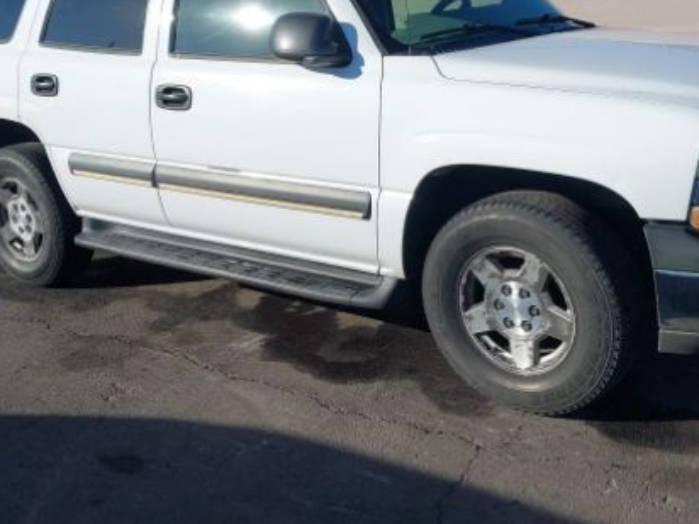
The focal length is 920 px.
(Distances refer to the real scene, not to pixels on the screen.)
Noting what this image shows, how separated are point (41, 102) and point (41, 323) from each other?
118cm

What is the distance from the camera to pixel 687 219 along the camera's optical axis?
3105mm

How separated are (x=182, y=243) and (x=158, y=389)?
3.00ft

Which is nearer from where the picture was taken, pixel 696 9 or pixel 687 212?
pixel 687 212

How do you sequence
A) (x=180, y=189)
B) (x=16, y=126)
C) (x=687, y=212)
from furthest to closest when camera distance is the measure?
(x=16, y=126) > (x=180, y=189) > (x=687, y=212)

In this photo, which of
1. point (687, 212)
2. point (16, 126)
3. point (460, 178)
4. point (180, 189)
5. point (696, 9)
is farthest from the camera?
point (696, 9)

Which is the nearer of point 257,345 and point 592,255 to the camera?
point 592,255

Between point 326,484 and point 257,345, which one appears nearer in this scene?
point 326,484

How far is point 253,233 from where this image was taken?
14.3ft

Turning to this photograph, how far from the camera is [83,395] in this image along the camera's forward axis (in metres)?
4.08

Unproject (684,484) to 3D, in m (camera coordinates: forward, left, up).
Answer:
(3.20, -1.15, -0.76)

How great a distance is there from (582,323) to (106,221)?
2808 millimetres

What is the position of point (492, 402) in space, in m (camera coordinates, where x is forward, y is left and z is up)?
(3.83, -0.59, -0.58)

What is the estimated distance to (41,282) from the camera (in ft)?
17.9

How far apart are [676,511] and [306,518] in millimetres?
1210

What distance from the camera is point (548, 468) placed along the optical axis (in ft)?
10.9

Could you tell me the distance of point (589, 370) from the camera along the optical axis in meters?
3.44

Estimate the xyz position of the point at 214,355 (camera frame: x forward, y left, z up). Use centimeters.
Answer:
(443, 64, -44)

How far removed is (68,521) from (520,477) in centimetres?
155

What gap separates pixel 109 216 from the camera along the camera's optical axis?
5.00m

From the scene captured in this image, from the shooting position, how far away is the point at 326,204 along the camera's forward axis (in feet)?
13.0

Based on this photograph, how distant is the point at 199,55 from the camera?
4270 mm

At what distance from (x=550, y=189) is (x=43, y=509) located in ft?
7.14
